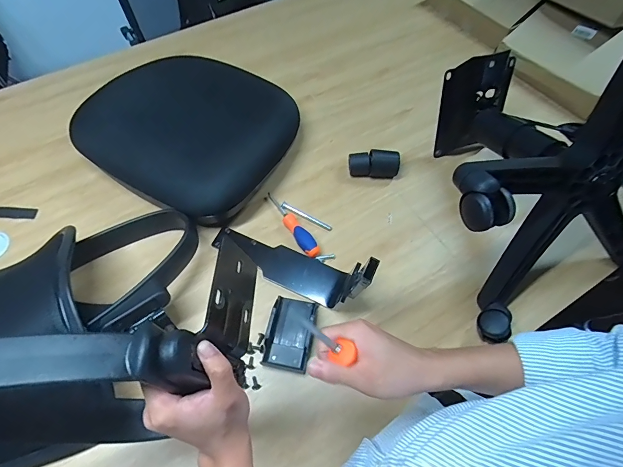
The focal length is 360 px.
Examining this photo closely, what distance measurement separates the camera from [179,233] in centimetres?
75.7

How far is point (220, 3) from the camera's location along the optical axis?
1274 mm

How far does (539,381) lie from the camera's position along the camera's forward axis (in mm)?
399

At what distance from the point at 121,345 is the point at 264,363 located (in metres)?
0.39

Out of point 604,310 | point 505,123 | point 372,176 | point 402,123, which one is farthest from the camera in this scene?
point 604,310

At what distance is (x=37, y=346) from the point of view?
0.26 m

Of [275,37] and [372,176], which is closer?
[372,176]

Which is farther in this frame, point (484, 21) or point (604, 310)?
point (604, 310)

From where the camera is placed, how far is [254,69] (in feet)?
3.42

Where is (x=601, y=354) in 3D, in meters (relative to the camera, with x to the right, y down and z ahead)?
(0.290, 0.121, 0.364)

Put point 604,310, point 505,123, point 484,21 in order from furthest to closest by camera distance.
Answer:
1. point 604,310
2. point 484,21
3. point 505,123

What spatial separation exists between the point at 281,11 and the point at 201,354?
1193mm

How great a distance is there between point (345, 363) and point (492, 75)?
2.255ft

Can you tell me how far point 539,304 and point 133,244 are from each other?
821mm

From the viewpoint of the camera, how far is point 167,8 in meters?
1.33

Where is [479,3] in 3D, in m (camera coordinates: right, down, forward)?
(0.479, -0.657, 1.040)

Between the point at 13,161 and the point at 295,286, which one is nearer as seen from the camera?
the point at 295,286

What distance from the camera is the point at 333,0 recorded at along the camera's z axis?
3.743ft

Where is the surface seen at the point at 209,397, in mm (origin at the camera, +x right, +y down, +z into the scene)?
(-85, 137, 303)

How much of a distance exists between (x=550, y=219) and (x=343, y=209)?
1.257 ft

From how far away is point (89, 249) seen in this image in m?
0.73

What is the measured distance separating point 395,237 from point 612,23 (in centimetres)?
80.5

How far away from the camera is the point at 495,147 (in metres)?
0.73
